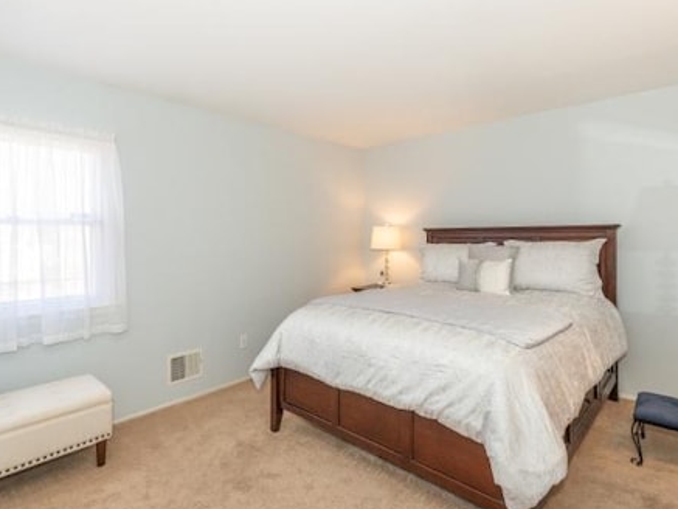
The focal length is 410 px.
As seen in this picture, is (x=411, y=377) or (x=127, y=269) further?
(x=127, y=269)

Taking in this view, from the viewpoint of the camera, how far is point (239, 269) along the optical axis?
3.66 m

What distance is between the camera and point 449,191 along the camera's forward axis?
410cm

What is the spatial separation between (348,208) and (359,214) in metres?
0.21

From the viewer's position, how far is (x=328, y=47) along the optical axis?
225cm

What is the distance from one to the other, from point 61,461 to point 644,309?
3.99m

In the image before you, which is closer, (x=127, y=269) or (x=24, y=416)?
(x=24, y=416)

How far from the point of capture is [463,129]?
3.95 m

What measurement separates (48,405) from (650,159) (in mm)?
4166

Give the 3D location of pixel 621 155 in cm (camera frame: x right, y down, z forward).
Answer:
(218, -76, 307)

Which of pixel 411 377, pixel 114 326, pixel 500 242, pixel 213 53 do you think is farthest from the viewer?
pixel 500 242

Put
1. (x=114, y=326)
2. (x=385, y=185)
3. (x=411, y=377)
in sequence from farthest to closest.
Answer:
1. (x=385, y=185)
2. (x=114, y=326)
3. (x=411, y=377)

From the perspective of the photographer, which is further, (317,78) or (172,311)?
(172,311)

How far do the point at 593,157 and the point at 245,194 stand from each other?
293 centimetres

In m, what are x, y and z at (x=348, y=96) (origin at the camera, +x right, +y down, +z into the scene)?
(0.08, -1.20, 3.05)

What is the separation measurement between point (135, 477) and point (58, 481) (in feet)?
1.25

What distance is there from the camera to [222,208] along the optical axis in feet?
11.5

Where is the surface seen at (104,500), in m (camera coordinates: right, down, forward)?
(-1.13, 1.19, 2.03)

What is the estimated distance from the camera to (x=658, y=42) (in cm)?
217

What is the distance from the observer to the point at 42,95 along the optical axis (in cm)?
254

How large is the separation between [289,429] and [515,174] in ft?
9.32

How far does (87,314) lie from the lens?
2728mm

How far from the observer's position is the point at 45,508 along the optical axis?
1.98 m
